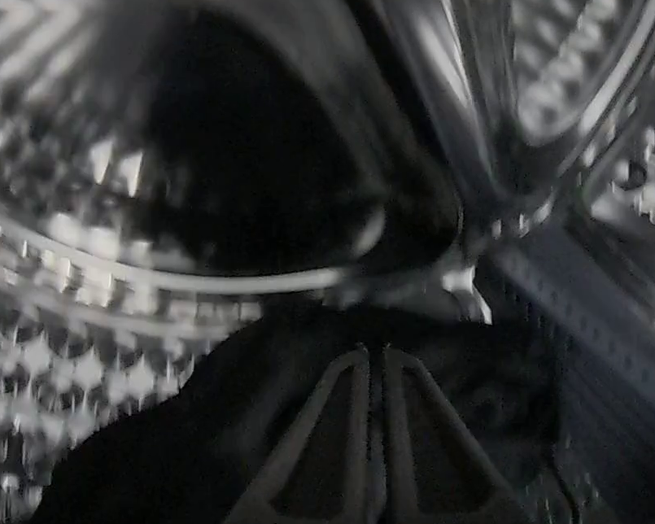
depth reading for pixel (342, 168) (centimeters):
21
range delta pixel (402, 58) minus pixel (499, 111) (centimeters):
-4
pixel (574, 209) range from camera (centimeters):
25
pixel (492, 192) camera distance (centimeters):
23
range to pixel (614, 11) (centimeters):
18
